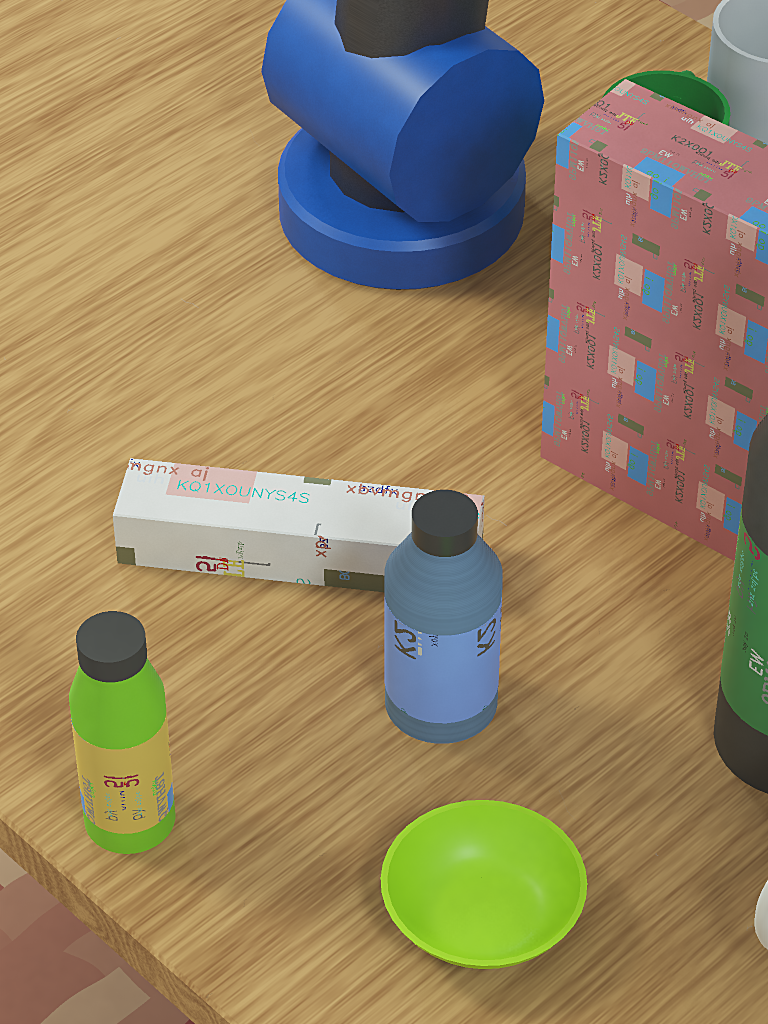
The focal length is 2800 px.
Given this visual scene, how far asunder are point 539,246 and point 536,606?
278mm

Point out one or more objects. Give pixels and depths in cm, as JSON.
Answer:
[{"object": "box", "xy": [262, 524], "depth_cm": 138.3}, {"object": "bottle", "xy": [121, 736], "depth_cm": 122.6}]

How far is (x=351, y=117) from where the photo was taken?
1.500 meters

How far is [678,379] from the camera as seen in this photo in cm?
136.1

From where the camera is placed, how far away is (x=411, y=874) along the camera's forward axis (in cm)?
126.1

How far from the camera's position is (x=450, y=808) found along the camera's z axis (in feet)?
4.168

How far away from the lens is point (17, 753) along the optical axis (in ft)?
4.353

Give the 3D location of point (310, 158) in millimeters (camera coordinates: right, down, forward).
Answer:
(-42, -200, 1588)

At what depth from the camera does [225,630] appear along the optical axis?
4.533 feet

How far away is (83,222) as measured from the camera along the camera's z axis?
1.603 metres

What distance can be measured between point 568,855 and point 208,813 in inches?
6.74

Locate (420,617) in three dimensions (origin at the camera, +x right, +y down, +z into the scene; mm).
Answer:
(17, 48, 1271)

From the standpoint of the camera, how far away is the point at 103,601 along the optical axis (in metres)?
1.396

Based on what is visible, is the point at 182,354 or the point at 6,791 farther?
the point at 182,354

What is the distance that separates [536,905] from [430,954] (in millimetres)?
64

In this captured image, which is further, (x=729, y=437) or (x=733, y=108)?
(x=733, y=108)

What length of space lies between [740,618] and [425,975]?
0.212 meters

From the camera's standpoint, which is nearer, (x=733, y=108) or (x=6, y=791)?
(x=6, y=791)
